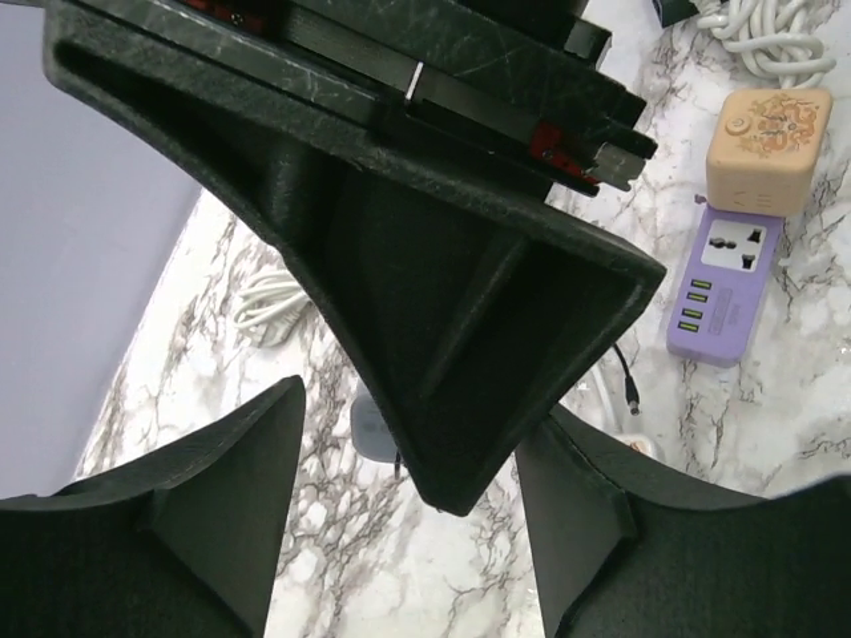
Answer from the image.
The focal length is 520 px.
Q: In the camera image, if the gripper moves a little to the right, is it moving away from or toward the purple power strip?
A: toward
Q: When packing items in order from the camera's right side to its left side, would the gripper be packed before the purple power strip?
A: no
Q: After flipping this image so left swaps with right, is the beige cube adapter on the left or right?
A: left
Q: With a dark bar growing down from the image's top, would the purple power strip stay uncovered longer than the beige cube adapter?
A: yes
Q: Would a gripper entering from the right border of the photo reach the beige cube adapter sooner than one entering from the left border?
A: yes
